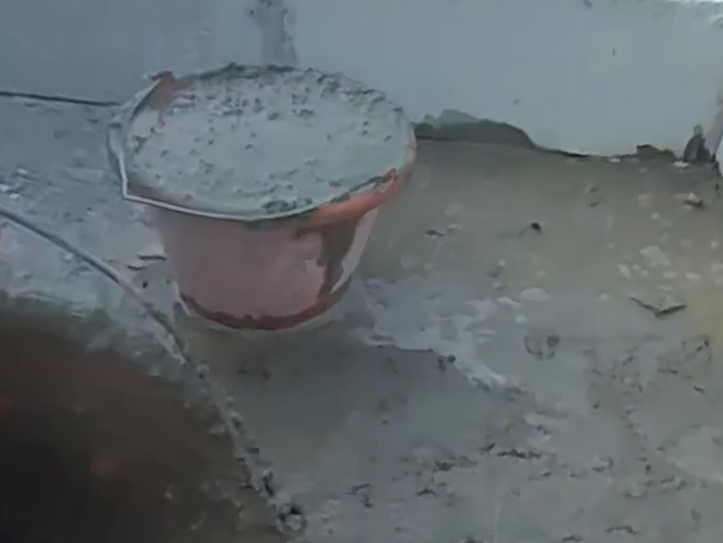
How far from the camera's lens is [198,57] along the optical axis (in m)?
0.91

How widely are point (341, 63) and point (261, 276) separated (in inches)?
16.13

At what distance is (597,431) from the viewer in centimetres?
57.7

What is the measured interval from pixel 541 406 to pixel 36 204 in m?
0.56

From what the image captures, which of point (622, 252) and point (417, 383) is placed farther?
point (622, 252)

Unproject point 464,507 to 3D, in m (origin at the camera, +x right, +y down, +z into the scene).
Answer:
(0.070, 0.161, 0.508)

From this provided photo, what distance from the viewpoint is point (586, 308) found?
2.329 feet

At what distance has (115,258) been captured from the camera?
28.76 inches

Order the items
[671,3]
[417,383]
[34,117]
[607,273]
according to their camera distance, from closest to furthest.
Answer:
[417,383] → [607,273] → [671,3] → [34,117]

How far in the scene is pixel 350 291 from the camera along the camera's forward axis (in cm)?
70.4

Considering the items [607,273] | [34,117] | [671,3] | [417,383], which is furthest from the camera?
[34,117]

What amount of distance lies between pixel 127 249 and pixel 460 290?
13.01 inches

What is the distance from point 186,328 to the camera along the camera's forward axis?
2.139 feet

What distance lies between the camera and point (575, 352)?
2.153ft

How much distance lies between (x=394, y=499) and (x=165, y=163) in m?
0.30

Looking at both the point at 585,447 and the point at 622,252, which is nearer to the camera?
the point at 585,447

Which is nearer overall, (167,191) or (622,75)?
(167,191)

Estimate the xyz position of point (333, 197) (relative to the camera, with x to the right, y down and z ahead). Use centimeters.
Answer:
(-2.1, -5.4, 54.1)

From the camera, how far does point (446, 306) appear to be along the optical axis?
69.4 cm

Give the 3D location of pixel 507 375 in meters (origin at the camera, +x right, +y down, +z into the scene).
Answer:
(0.122, 0.087, 0.624)

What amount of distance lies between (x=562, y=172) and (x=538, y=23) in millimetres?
180

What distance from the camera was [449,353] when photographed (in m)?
0.64

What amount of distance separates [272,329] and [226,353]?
0.157 ft
